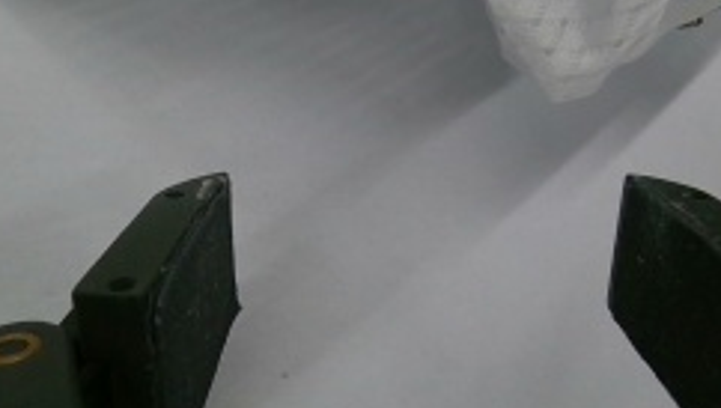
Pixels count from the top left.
1. What depth would a depth sensor at the camera report for the surface at <454, 25>? Reply in plain English.
As far as I can tell, the surface at <454, 25> is 188 millimeters from the camera.
2. What's the as-the-crow-flies distance from the surface at <454, 25> to the surface at <451, 317>? Reply in plain English.
The straight-line distance between the surface at <454, 25> and the surface at <451, 317> is 87 millimeters.
3. Checking: how far is the surface at <174, 52> from my camera right now? Reply in plain English.
From the lens, the surface at <174, 52> is about 157 millimeters away.
